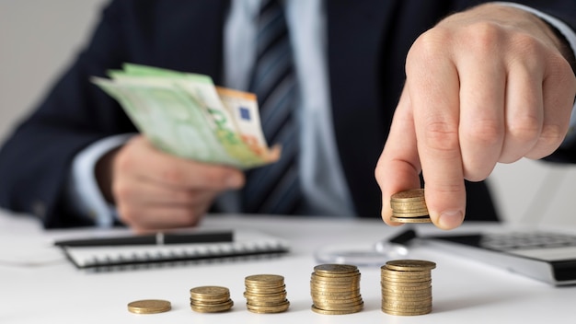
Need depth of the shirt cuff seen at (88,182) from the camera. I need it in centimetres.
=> 104.1 cm
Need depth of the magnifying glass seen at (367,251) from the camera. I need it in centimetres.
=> 80.5 cm
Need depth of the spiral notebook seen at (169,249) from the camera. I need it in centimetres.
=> 79.3 cm
